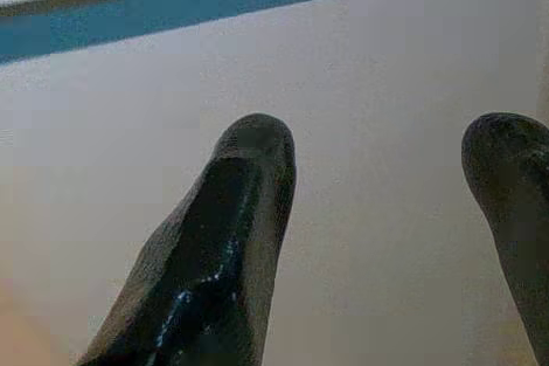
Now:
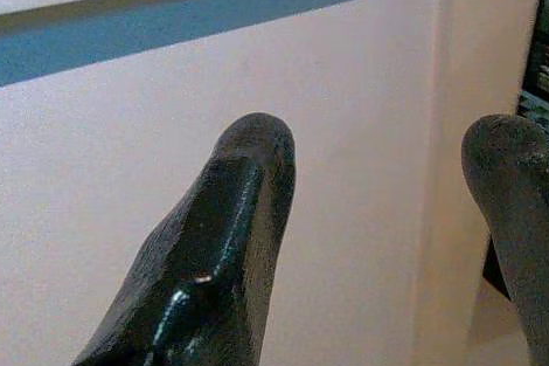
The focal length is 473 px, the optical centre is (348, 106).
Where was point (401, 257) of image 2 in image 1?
hidden
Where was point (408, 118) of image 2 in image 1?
[519, 79]
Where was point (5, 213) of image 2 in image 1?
[205, 113]
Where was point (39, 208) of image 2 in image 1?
[226, 113]
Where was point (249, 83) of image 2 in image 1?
[384, 32]
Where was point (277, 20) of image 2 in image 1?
out of view
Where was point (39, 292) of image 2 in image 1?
hidden
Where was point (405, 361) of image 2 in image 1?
[501, 322]
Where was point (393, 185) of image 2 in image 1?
hidden
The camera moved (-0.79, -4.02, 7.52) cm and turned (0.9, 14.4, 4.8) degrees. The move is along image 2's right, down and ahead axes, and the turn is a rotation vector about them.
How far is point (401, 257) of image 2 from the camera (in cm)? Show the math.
Same point in image 1: hidden, so can't triangulate
Depth ≈ 54.2 cm
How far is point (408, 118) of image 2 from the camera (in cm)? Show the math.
Same point in image 1: (519, 79)
Lens distortion: small
Without the rotation = (519, 79) rotated by (-0.9, -14.4, -4.8) degrees = (391, 79)
Disparity in y = 79 − 118 = -39 px
Pixels from centre = 79 − 106 = -27 px
Depth = (focal length × move down − pixels from centre × move ahead) / disparity = (473 × (-4.02) − (-27) × 7.52) / (-39) = (-1901.46 − (-203.04)) / (-39) = -1698.42 / (-39) = 43.5 cm
